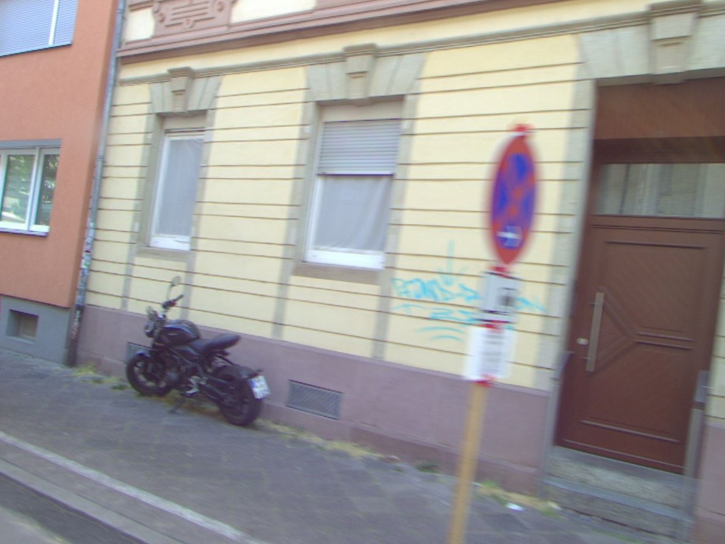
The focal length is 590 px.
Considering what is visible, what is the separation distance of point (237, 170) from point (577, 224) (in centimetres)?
393

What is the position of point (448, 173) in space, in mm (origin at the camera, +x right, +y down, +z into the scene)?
(816, -898, 5714)

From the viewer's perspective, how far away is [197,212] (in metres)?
7.31

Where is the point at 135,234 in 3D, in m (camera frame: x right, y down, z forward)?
(-3.04, -0.48, 7.90)

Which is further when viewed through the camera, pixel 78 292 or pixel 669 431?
pixel 78 292

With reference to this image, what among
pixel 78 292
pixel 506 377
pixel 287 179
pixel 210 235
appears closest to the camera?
pixel 506 377

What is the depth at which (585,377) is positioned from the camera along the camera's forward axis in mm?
5481

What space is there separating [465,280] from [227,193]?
3.21 meters

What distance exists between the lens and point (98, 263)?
823 cm

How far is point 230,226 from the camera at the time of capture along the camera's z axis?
23.1 feet

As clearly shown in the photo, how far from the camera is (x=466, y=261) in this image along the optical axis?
18.1ft

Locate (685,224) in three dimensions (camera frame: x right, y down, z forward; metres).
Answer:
(2.82, -0.40, 5.23)

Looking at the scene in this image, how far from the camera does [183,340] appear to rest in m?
6.23

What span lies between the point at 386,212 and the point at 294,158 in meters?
1.26

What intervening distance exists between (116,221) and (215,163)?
191cm

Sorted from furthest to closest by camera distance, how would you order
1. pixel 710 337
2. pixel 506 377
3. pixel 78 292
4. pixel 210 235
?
pixel 78 292 > pixel 210 235 > pixel 710 337 > pixel 506 377

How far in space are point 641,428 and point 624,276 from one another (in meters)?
1.32

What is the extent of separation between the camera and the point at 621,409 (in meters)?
5.32

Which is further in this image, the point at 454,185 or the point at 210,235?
the point at 210,235

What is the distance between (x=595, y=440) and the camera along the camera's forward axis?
5344 mm

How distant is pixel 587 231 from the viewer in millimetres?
5603

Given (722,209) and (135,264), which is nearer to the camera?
(722,209)

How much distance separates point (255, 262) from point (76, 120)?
4.01 metres
